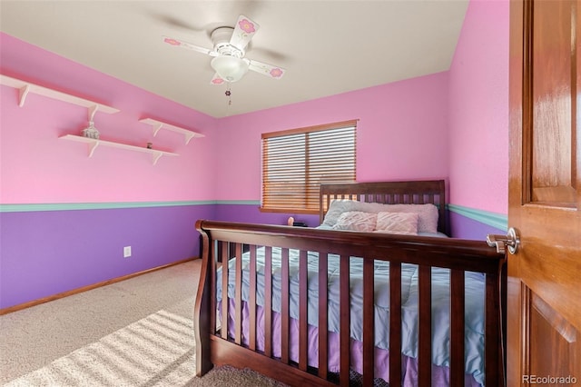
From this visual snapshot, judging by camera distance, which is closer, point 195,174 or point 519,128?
point 519,128

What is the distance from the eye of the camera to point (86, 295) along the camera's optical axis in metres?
2.42

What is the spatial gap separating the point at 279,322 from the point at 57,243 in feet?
7.96

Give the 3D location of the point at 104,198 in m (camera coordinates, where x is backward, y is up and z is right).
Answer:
(-2.69, -0.05, -2.01)

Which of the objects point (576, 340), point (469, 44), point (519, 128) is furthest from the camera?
point (469, 44)

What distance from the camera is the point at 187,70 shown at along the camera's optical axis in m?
2.50

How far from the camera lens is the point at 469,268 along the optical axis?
82 cm

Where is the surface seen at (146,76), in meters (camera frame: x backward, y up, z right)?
(-2.66, 1.25, -1.54)

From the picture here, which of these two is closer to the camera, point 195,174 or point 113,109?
point 113,109

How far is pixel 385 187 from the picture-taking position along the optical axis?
2748 mm

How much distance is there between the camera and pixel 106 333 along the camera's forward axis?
1.78 meters

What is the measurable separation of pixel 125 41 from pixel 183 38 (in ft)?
1.58

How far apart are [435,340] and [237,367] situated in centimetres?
99

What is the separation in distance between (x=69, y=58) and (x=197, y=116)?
1.54 metres

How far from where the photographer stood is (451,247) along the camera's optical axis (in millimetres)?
819

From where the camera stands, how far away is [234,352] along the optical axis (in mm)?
1323

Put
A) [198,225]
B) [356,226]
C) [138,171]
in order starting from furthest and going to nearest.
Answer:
[138,171] → [356,226] → [198,225]

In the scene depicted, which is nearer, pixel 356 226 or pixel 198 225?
pixel 198 225

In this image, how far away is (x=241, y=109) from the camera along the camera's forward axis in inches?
144

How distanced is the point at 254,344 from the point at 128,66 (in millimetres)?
2741

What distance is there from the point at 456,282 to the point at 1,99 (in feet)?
10.9

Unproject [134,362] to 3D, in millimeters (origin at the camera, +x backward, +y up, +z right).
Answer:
(-1494, -1014, -938)

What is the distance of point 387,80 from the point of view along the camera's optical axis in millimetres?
2744
